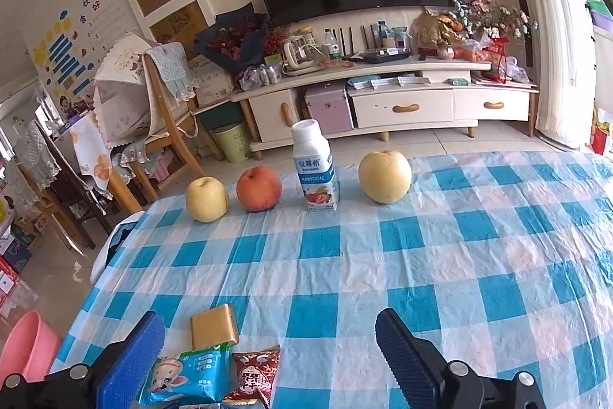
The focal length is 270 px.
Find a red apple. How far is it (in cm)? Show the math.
Pixel: (259, 188)
Edges: (237, 196), (280, 181)
Size in the image = √((280 − 237)² + (196 − 181)²) = 46 px
True size ≈ 7.7 cm
Depth = focal length × true size / size in the image = 270 × 7.7 / 46 = 45.2 cm
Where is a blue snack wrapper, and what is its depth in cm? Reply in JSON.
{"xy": [195, 377], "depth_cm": 25.0}
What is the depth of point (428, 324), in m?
0.24
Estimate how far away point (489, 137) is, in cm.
111.4
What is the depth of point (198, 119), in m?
1.59
